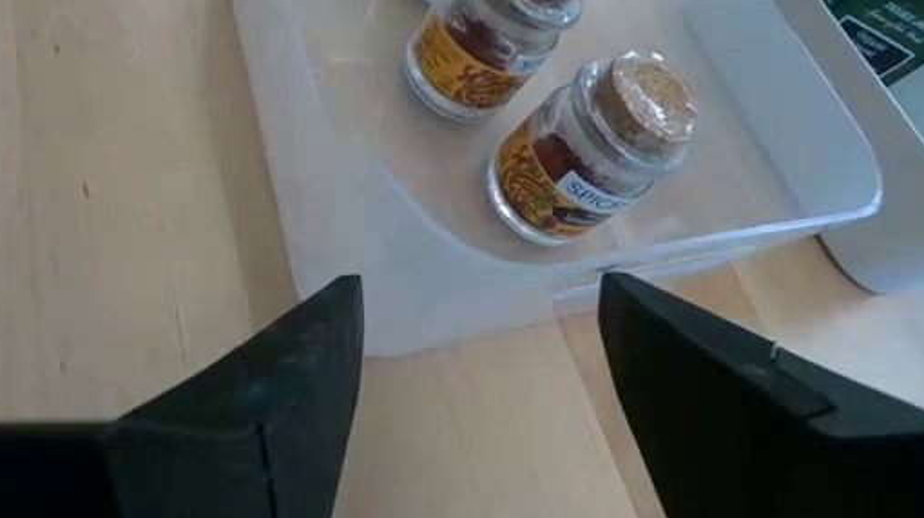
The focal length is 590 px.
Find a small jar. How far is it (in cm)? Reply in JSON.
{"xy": [600, 140], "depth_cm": 15.6}
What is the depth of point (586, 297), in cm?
18.8
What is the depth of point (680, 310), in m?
0.090
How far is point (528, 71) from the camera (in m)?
0.194
